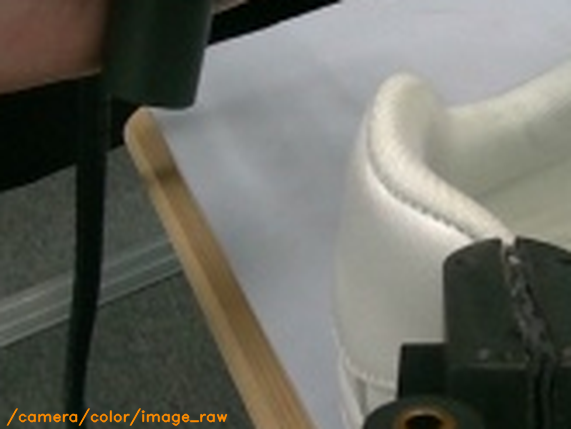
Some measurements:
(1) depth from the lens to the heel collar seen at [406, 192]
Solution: 0.110 metres
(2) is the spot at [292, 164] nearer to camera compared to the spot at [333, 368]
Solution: nope
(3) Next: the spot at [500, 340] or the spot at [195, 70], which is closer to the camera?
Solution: the spot at [500, 340]
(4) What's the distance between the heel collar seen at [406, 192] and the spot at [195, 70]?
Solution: 0.103 metres
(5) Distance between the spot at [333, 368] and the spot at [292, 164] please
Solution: 0.095 metres
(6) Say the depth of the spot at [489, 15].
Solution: 0.333 metres
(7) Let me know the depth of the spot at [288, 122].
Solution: 0.304 metres
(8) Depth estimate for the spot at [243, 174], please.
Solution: 0.286 metres
